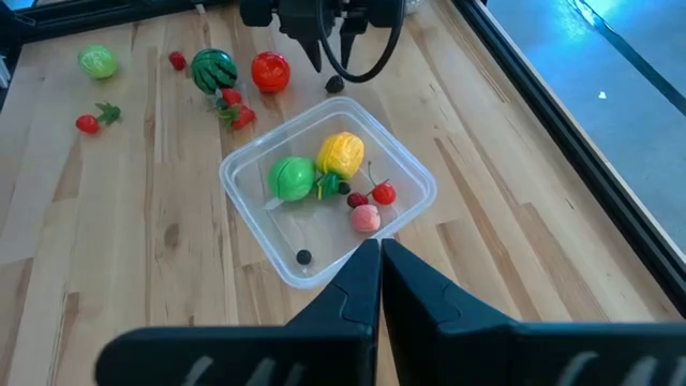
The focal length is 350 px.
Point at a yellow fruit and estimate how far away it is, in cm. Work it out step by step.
Pixel: (341, 151)
Endpoints: (332, 172), (351, 134)
Size in the image = √((351 - 332)² + (172 - 134)²) = 42 px
Real size ≈ 4.9 cm
Depth = focal length · real size / size in the image = 350 · 4.9 / 42 = 40.8 cm
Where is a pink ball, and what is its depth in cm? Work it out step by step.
Pixel: (366, 216)
Endpoints: (352, 218), (379, 218)
Size in the image = 379 - 352 = 27 px
Real size ≈ 3.0 cm
Depth = focal length · real size / size in the image = 350 · 3.0 / 27 = 38.9 cm
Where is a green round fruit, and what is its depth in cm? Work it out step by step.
Pixel: (212, 65)
Endpoints: (193, 77), (232, 62)
Size in the image = √((232 - 193)² + (77 - 62)²) = 42 px
Real size ≈ 5.4 cm
Depth = focal length · real size / size in the image = 350 · 5.4 / 42 = 45.0 cm
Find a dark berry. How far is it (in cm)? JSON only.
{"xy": [334, 89], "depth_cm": 48.5}
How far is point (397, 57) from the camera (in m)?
0.516
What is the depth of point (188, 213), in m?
0.405
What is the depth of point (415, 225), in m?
0.387
